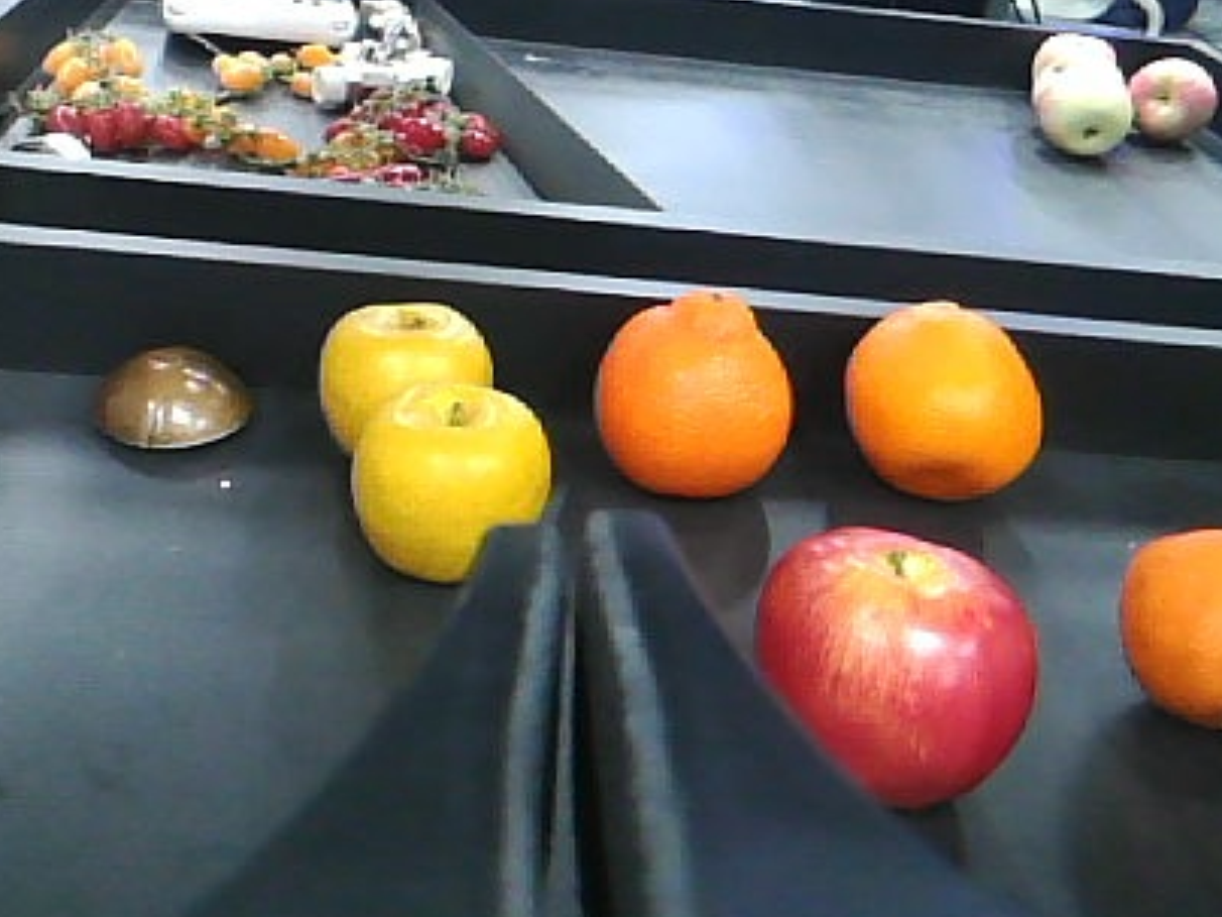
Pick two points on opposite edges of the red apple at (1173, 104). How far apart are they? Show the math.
Real size ≈ 7.9 cm
Edges: (1173, 59), (1173, 140)
Size in the image = 140 − 59 = 81 px
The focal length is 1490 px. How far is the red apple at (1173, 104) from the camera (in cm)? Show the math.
Depth = focal length × real size / size in the image = 1490 × 7.9 / 81 = 145.3 cm
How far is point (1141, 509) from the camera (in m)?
0.768
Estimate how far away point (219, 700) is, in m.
0.526
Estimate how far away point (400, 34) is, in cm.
138.1
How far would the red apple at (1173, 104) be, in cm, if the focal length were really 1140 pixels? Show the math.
Depth = focal length × real size / size in the image = 1140 × 7.9 / 81 = 111.2 cm
